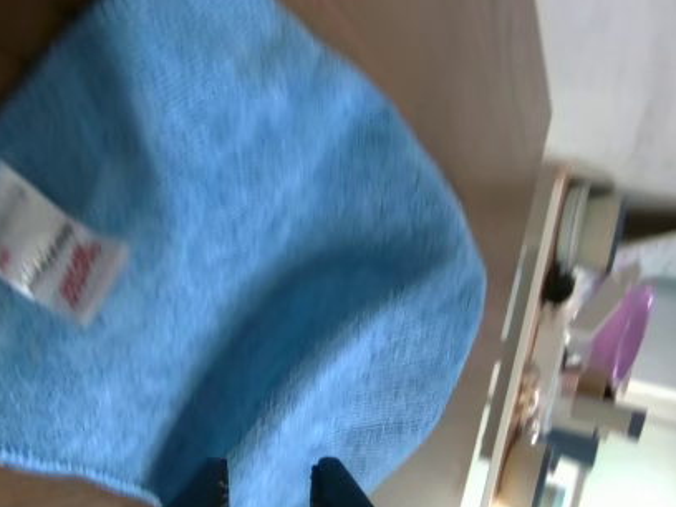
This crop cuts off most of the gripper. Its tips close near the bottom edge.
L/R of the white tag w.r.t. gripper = left
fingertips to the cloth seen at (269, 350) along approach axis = 3.4 inches
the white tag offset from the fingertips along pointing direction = 1.9 inches
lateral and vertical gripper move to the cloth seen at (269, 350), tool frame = right by 0.1 inches / down by 1.1 inches
